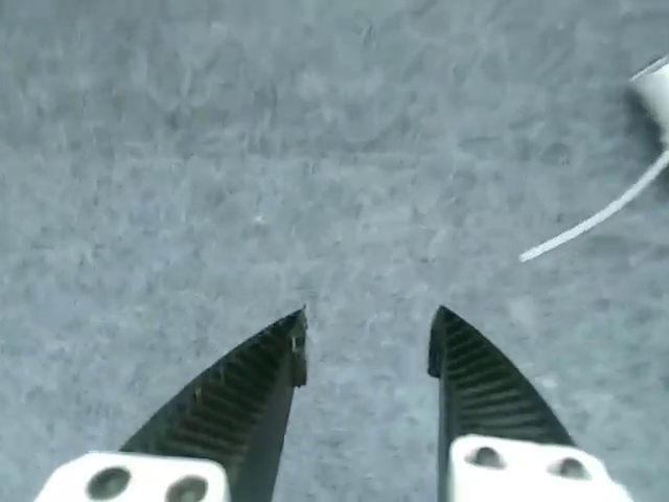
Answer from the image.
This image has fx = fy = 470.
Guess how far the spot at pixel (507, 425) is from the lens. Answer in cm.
8.8

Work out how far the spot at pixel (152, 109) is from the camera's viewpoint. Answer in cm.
20.4

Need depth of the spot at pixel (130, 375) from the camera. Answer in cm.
23.1

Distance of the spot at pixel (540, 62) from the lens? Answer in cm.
17.5

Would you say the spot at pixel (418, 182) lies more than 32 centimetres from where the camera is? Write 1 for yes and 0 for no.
0

